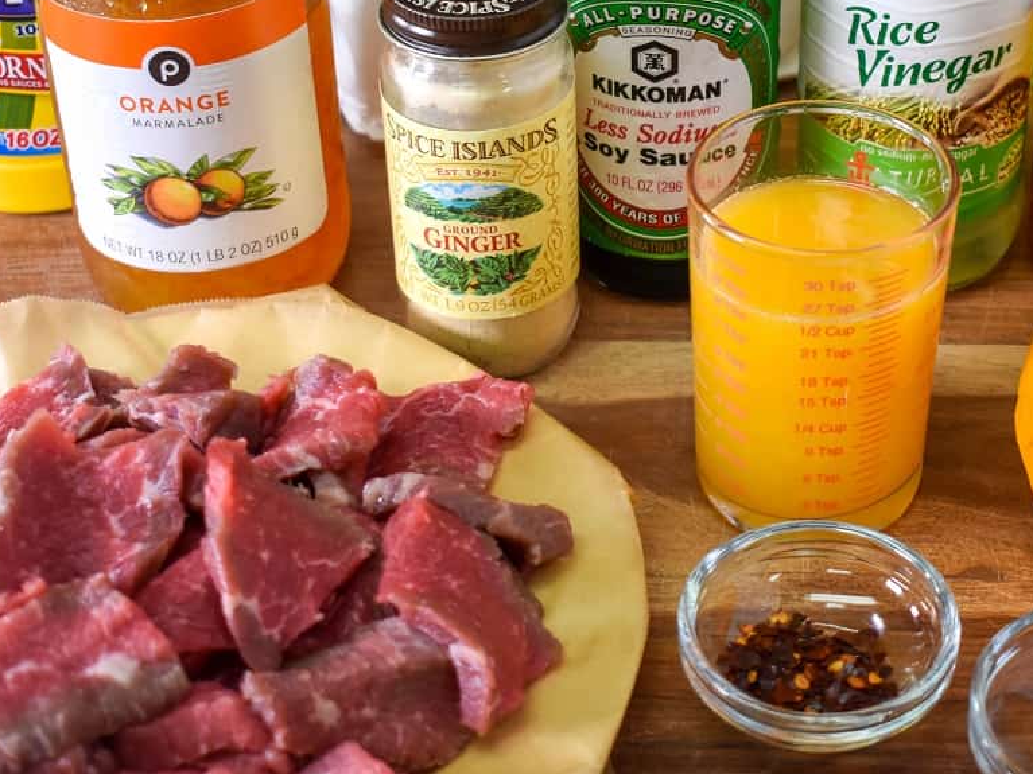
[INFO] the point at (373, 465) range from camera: 645 millimetres
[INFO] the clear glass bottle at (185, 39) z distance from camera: 657 millimetres
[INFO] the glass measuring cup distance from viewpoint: 621 millimetres
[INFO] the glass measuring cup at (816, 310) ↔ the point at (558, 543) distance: 78 millimetres
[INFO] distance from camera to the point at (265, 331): 691 millimetres
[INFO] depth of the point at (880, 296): 621 millimetres
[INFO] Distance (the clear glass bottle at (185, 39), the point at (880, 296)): 175 millimetres
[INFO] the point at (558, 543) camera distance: 627 millimetres
